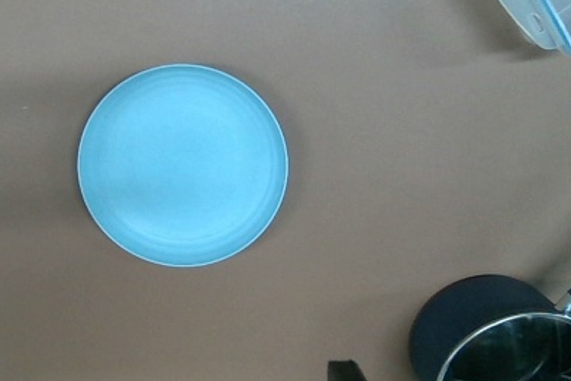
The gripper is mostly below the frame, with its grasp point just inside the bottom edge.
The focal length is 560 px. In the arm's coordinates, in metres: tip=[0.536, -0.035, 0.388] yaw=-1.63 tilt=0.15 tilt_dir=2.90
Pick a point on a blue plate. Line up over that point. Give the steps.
Blue plate: pixel (184, 157)
Going straight down, the gripper lands at: (197, 121)
Error right in the image ≈ -0.013 m
Error up in the image ≈ -0.036 m
Image right, in the arm's axes = (cos(yaw), sin(yaw)) = (cos(-1.63), sin(-1.63)) = (-0.059, -0.998)
Image up, in the arm's axes = (-sin(yaw), cos(yaw)) = (0.998, -0.059)
Move = error right × image right + error up × image up = -0.013 × (-0.059, -0.998) + (-0.036) × (0.998, -0.059) = (-0.035, 0.015) m
Goal = tip + move = (0.536, -0.035) + (-0.035, 0.015) = (0.501, -0.020) m
Distance to move = √((-0.035)² + 0.015²) = 0.038 m
Already lined up (within 0.02 m)? 0.038 ≥ 0.02, so no
